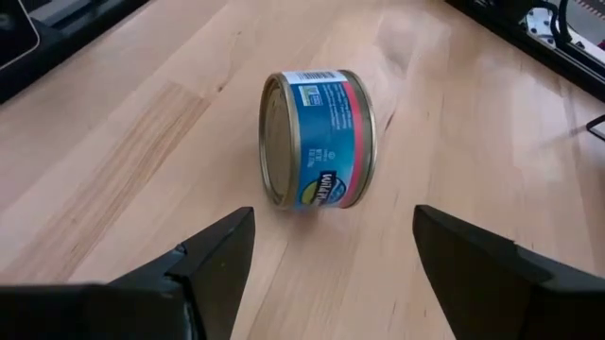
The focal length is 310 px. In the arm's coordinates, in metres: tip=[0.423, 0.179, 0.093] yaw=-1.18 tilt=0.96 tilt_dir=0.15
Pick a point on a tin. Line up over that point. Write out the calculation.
Tin: pixel (316, 124)
Spot straight below the gripper: (267, 279)
Offset right in the picture: about 0.000 m
Offset up in the picture: about 0.052 m
Picture right, in the arm's axes = (cos(yaw), sin(yaw)) = (cos(-1.18), sin(-1.18)) = (0.381, -0.925)
Picture up, in the arm's axes = (-sin(yaw), cos(yaw)) = (0.925, 0.381)
Move = offset right * picture right + offset up * picture up = 0.000 * (0.381, -0.925) + 0.052 * (0.925, 0.381) = (0.048, 0.020) m
Goal = tip + move = (0.423, 0.179) + (0.048, 0.020) = (0.471, 0.199) m
Length of the move = sqrt(0.048^2 + 0.020^2) = 0.052 m
Lined up before moving (within 0.02 m)? 0.052 >= 0.02, so no
